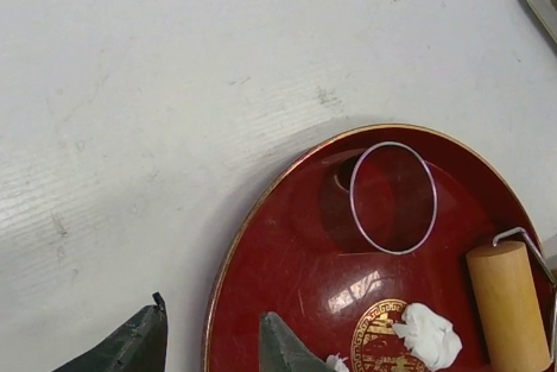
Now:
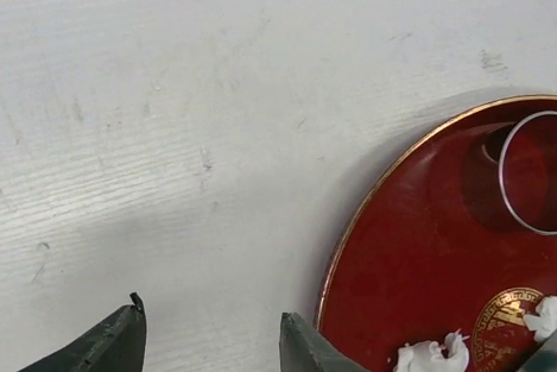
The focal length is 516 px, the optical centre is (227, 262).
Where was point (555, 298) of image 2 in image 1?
[416, 305]
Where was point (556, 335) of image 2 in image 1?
[422, 338]
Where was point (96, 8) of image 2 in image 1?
out of view
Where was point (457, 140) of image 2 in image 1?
[310, 174]
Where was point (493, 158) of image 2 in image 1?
[344, 187]
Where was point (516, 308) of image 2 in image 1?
[385, 319]
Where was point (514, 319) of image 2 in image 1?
[385, 330]
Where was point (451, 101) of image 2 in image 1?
[297, 137]
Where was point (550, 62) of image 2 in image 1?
[377, 92]
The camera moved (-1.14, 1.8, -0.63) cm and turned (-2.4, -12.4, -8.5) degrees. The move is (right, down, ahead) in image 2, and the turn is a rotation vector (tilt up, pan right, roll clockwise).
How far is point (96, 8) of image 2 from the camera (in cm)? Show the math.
In image 1: out of view, so can't triangulate
Depth by eye ≈ 26.7 cm
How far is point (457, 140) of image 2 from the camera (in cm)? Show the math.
In image 1: (310, 174)
Lens distortion: small
Without the rotation = (310, 174) rotated by (2.4, 12.4, 8.5) degrees = (447, 168)
Shift in y = 168 − 140 = 28 px
Pixels from centre = 168 − 262 = -94 px
Depth = (focal length × move down − pixels from centre × move ahead) ÷ shift = (516 × 1.8 − (-94) × (-0.63)) ÷ 28 = (928.8 − 59.22) ÷ 28 = 869.58 ÷ 28 = 31.1 cm
